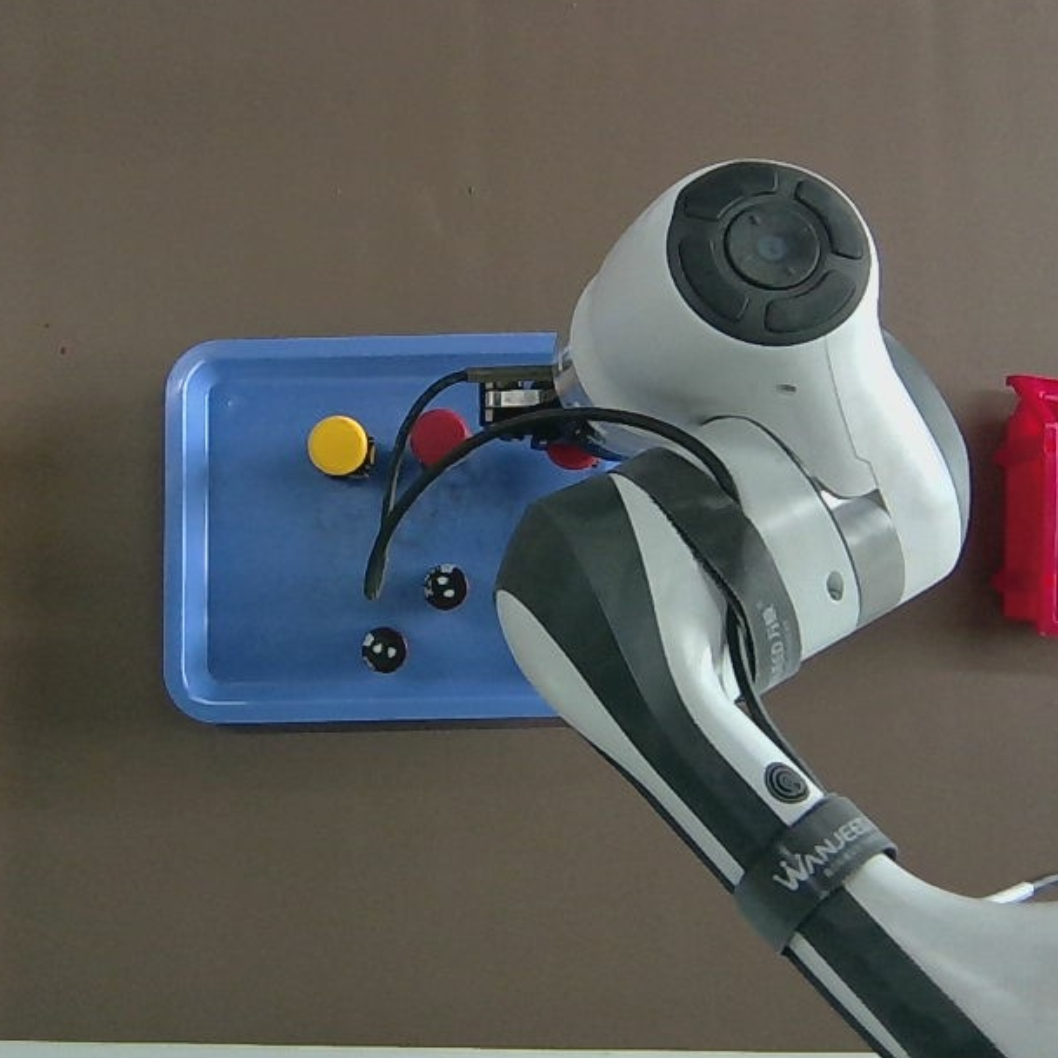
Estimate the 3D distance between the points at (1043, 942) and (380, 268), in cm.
64.2
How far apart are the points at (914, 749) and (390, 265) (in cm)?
50.7
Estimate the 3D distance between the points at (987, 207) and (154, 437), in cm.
63.1
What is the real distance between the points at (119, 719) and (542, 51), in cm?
57.5
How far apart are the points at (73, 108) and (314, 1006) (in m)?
0.664
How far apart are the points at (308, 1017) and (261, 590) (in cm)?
29.2
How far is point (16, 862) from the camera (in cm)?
82.2
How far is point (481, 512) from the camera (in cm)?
84.9
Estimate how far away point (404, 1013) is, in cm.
81.3
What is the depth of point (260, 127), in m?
0.883
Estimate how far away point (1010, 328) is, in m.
0.868
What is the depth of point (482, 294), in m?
0.875
